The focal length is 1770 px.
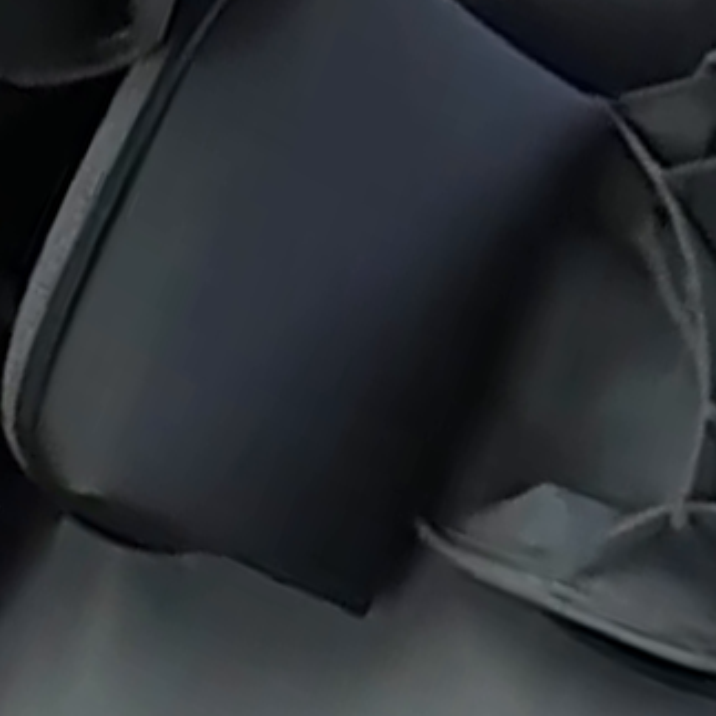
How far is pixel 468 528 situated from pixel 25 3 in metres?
0.189

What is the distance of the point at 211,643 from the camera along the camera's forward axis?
0.517 meters

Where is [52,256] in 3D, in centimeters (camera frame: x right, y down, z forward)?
(-7.5, -2.5, 42.9)

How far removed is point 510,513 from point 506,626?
42mm

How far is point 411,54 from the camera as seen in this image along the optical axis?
463 millimetres

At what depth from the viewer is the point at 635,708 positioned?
0.519 metres

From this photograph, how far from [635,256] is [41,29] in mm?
209

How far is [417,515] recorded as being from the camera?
500mm

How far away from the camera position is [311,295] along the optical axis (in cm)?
46.2

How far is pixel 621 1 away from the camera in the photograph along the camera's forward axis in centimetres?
51.8

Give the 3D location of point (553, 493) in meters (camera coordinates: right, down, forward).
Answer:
(0.052, 0.036, 0.481)

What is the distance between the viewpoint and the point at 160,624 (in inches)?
20.24

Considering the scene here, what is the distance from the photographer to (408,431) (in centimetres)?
48.9

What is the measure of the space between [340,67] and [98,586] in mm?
166

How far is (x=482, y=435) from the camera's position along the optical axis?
50.7 centimetres

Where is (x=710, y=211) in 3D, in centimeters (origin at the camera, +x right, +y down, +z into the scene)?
(9.9, -4.2, 50.2)
